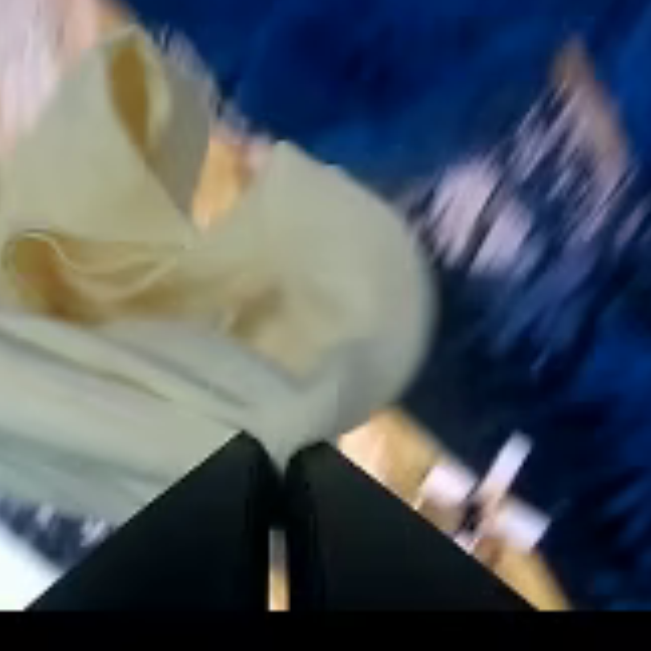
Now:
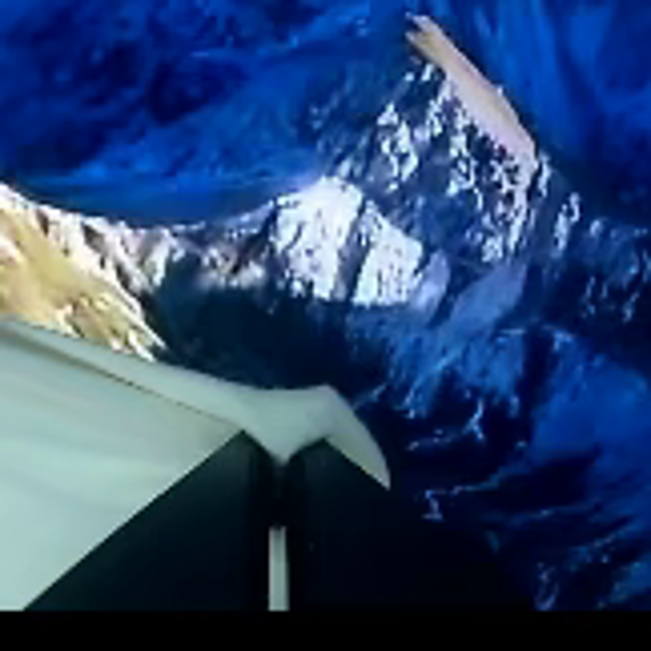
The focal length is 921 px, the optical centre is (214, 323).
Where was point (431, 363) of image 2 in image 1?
[517, 319]
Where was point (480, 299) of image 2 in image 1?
[556, 280]
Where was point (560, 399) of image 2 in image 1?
[610, 355]
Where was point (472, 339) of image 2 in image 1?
[548, 306]
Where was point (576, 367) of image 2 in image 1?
[624, 334]
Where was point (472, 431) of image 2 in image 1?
[541, 368]
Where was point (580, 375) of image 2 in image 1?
[627, 340]
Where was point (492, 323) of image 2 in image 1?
[564, 297]
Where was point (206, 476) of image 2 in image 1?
on the gripper
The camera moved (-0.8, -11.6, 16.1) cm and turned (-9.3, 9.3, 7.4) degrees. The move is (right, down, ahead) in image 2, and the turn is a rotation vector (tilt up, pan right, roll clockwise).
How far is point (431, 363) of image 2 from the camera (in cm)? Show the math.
Match in image 1: (517, 319)
Lens distortion: small
Without the rotation = (517, 319) rotated by (9.3, -9.3, -7.4) degrees = (350, 142)
Disparity in y = 142 - 363 = -221 px
Pixels from centre = 142 - 323 = -181 px
Depth = (focal length * move down - pixels from centre * move ahead) / disparity = (921 * (-11.6) - (-181) * 16.1) / (-221) = (-10683.6 - (-2914.1)) / (-221) = -7769.5 / (-221) = 35.2 cm
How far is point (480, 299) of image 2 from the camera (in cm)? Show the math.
Match in image 1: (556, 280)
Lens distortion: small
Without the rotation = (556, 280) rotated by (9.3, -9.3, -7.4) degrees = (383, 99)
Disparity in y = 99 - 299 = -200 px
Pixels from centre = 99 - 323 = -224 px
Depth = (focal length * move down - pixels from centre * move ahead) / disparity = (921 * (-11.6) - (-224) * 16.1) / (-200) = (-10683.6 - (-3606.4)) / (-200) = -7077.2 / (-200) = 35.4 cm
